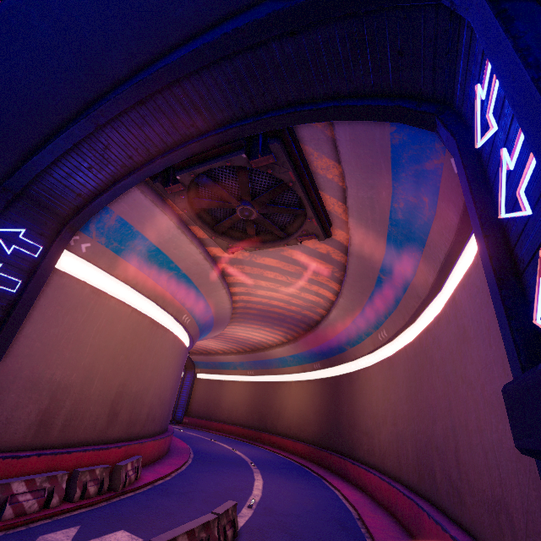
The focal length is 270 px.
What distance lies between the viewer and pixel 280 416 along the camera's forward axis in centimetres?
3459

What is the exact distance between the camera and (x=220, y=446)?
28094mm

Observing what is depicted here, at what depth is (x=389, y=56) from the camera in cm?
524

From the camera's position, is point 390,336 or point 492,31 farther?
point 390,336

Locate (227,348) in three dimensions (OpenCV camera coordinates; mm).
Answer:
(-6801, 12457, 43094)

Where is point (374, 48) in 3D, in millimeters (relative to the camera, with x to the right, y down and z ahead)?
(2029, -4348, 5301)

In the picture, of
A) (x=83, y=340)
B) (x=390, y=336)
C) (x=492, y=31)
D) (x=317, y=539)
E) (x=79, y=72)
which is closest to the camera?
(x=492, y=31)

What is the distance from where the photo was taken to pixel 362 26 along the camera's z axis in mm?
5109

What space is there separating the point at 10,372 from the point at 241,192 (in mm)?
10387

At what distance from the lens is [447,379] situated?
9.23 m

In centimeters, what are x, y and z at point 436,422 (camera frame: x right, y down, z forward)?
(623, 569, 1014)

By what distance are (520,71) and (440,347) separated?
973cm

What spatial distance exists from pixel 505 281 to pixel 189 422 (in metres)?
52.3

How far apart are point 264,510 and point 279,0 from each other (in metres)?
17.0

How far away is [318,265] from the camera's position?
16500 millimetres

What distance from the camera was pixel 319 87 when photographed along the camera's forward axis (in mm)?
6691

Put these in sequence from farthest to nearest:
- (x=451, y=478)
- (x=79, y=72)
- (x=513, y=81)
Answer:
1. (x=451, y=478)
2. (x=79, y=72)
3. (x=513, y=81)

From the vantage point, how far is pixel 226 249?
46.5ft

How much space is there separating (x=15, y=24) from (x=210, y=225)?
8.27m

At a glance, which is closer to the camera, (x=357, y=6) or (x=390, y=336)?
(x=357, y=6)

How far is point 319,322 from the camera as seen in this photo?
24250 millimetres

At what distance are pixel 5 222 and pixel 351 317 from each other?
18.7 m

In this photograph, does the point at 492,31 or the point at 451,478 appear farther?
the point at 451,478
